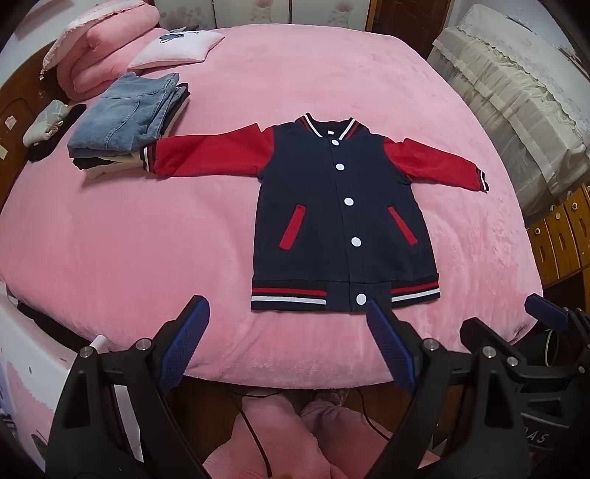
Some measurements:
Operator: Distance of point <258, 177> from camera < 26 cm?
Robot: no
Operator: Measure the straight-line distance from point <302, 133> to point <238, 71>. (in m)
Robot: about 0.546 m
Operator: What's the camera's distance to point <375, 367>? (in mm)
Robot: about 333 mm
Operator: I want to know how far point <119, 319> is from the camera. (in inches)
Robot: about 14.1 in
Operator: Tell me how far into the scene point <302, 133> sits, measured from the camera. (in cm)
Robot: about 55.4 cm
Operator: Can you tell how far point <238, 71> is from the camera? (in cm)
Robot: about 76.2 cm
